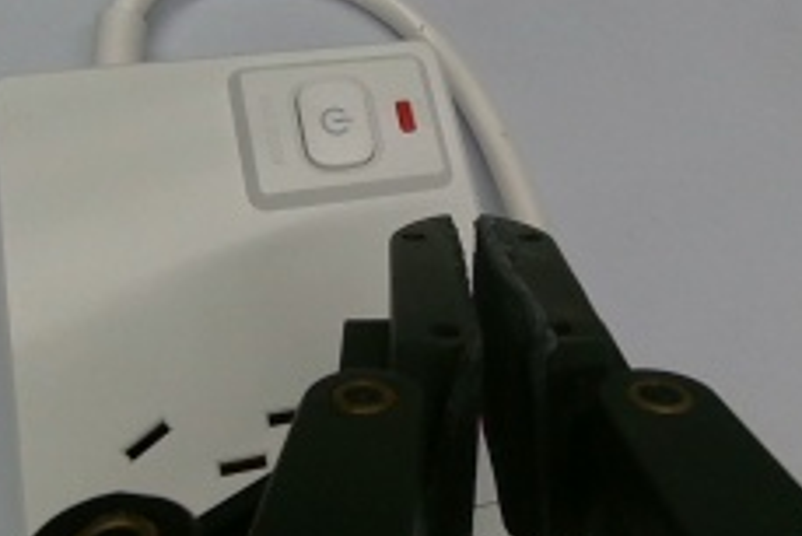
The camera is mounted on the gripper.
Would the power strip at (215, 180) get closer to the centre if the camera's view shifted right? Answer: no
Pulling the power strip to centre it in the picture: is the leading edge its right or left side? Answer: right
